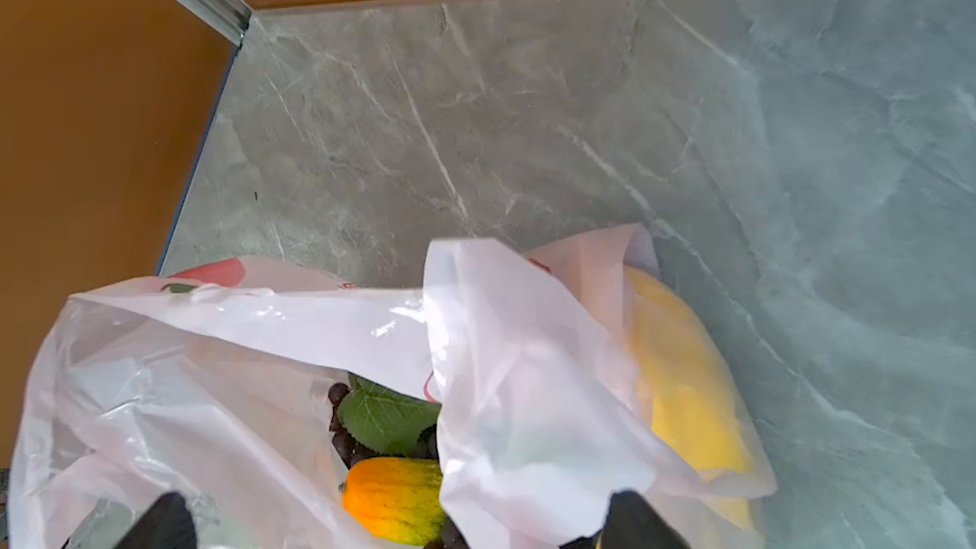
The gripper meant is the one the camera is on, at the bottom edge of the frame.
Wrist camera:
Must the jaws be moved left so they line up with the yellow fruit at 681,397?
no
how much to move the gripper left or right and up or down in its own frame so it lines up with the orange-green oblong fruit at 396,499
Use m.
left: 0.010 metres, then down: 0.228 metres
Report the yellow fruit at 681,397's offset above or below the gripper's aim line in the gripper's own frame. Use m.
down: 0.157 metres
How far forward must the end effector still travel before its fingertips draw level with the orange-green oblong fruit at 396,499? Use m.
0.179 metres
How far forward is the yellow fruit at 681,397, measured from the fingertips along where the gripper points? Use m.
0.188 metres
